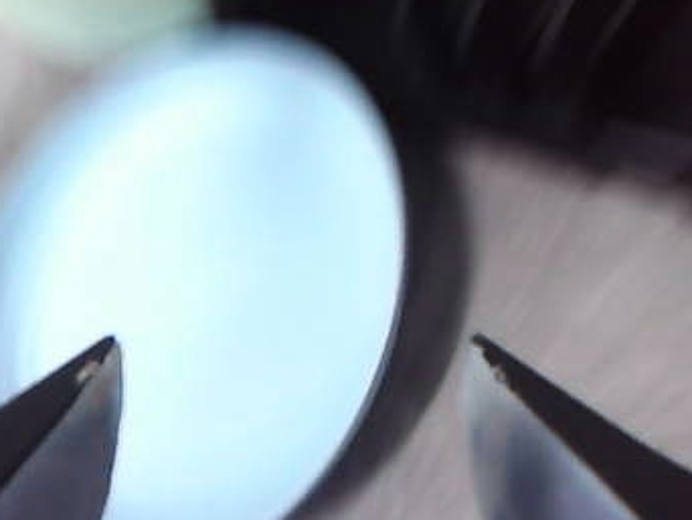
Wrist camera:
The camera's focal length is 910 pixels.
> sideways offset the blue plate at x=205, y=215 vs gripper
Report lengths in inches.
1.4 in to the left
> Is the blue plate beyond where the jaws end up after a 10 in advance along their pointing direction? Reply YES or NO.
NO
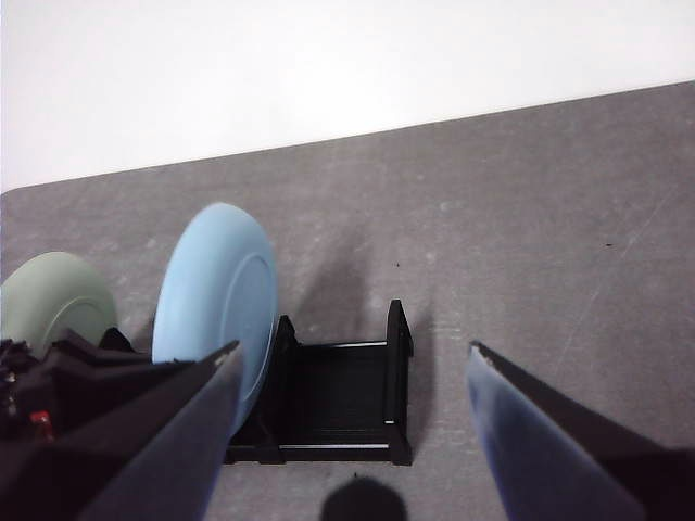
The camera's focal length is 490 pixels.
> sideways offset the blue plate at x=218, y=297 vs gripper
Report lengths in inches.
3.4 in to the left
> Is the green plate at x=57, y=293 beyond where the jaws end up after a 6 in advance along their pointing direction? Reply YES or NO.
YES
